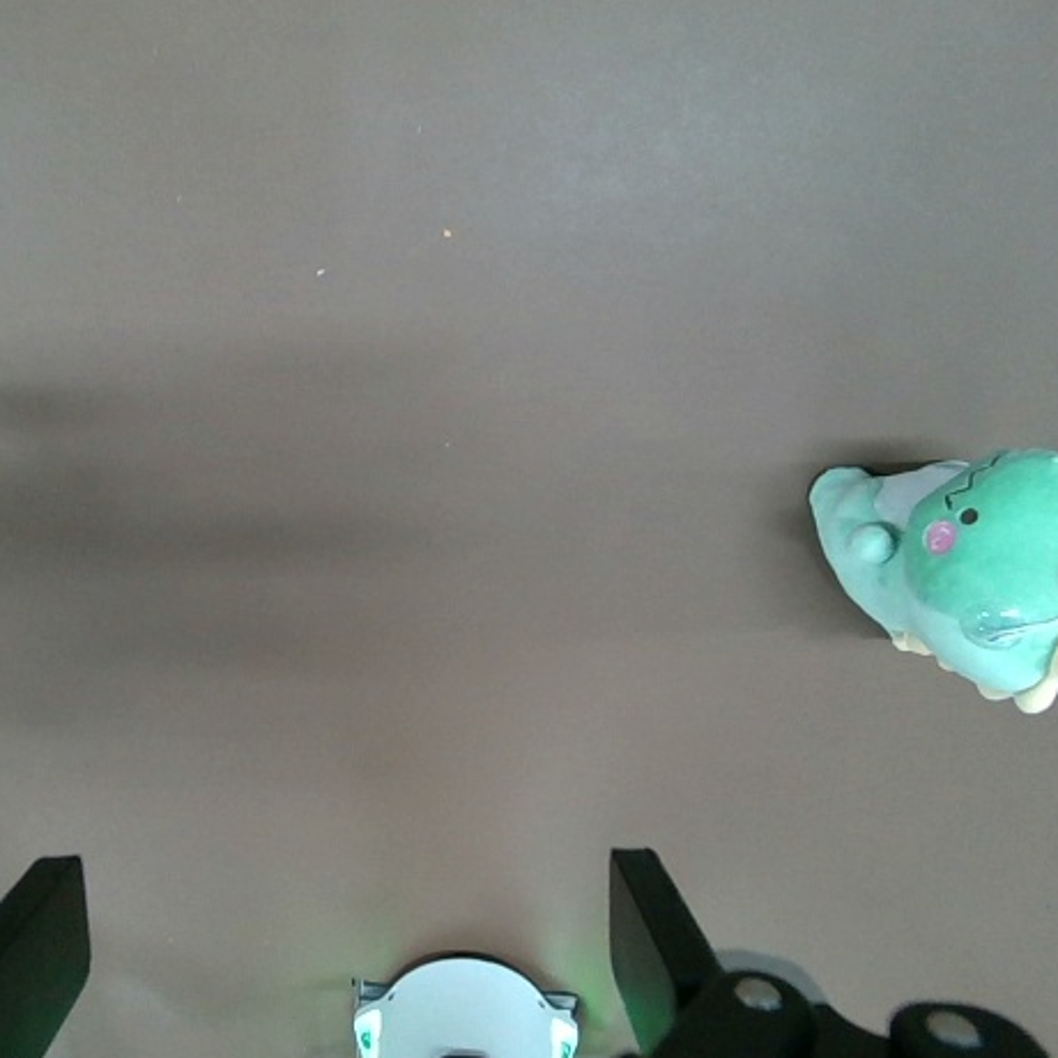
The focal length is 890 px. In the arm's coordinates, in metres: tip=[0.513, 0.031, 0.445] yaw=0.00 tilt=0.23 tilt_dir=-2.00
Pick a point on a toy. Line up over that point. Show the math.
Toy: pixel (992, 564)
Where the gripper would land: (447, 418)
Offset right in the picture: about 0.270 m
Offset up in the picture: about -0.040 m
Picture right, in the arm's axes = (cos(yaw), sin(yaw)) = (cos(0.00), sin(0.00)) = (1.000, 0.000)
Picture up, in the arm's axes = (-sin(yaw), cos(yaw)) = (0.000, 1.000)
Move = offset right * picture right + offset up * picture up = 0.270 * (1.000, 0.000) + (-0.040) * (0.000, 1.000) = (0.270, -0.040) m
Target = tip + move = (0.513, 0.031) + (0.270, -0.040) = (0.783, -0.009) m
Distance to move = sqrt(0.270^2 + (-0.040)^2) = 0.273 m
Lined up before the move (within 0.02 m)? 0.273 >= 0.02, so no
